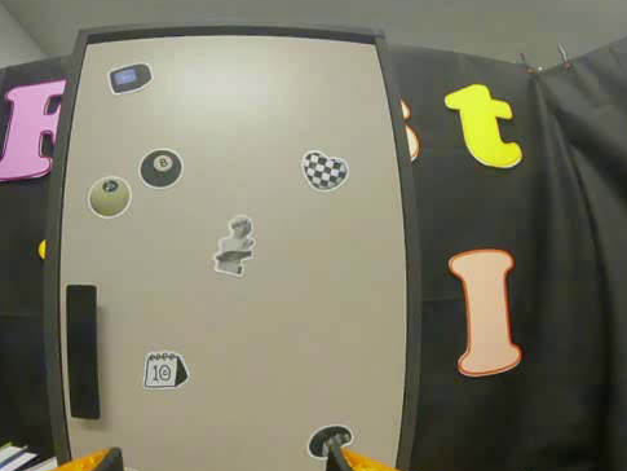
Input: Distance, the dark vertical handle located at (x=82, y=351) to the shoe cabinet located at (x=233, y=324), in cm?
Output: 14.1 centimetres
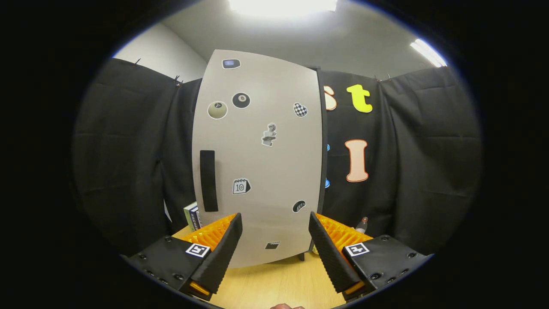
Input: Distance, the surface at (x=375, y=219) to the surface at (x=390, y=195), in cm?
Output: 24.3 centimetres
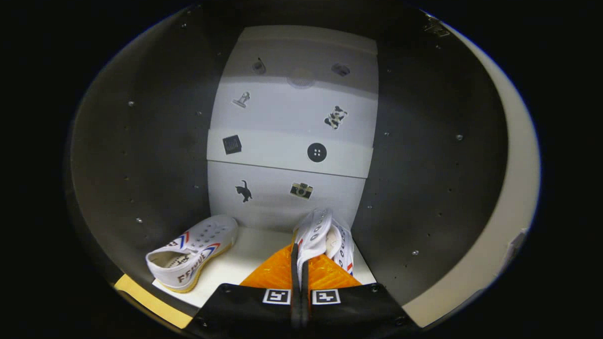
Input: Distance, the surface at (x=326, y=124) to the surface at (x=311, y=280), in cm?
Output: 29.6 centimetres
